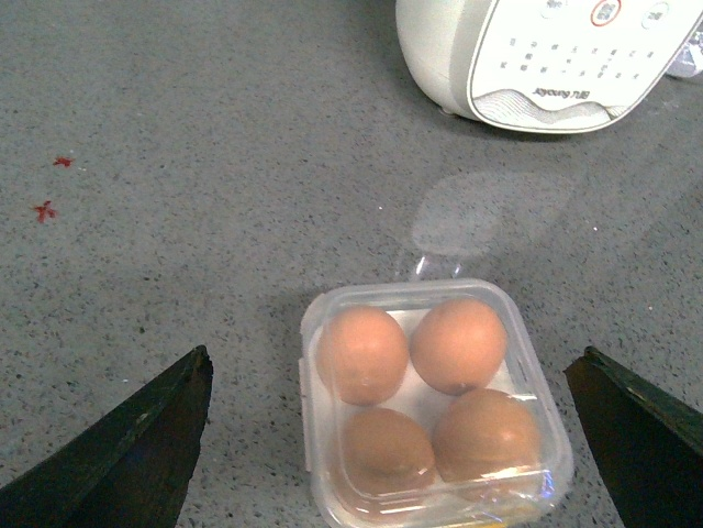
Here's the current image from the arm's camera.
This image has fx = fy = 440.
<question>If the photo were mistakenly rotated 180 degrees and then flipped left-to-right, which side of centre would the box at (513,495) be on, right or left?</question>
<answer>Right</answer>
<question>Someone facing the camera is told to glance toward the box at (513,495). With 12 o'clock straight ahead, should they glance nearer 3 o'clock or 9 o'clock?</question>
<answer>9 o'clock</answer>
